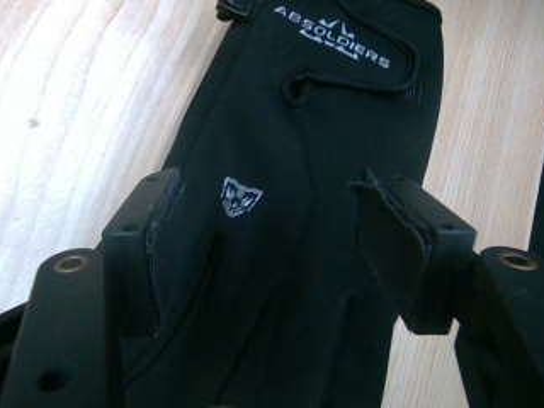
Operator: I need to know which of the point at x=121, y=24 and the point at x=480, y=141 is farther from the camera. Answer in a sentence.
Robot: It would be the point at x=480, y=141.
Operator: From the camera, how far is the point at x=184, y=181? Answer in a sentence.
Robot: I'd estimate 12.8 centimetres.
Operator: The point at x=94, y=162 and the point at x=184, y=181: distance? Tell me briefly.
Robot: 5.1 centimetres or so.
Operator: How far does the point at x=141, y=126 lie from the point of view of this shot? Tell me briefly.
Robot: 15.9 centimetres, roughly.
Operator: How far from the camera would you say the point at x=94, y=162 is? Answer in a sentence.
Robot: It's about 15.1 centimetres away.
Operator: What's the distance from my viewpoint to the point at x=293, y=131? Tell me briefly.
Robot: 14.2 centimetres, roughly.
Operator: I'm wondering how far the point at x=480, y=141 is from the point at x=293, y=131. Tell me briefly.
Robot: Estimated: 11.1 centimetres.
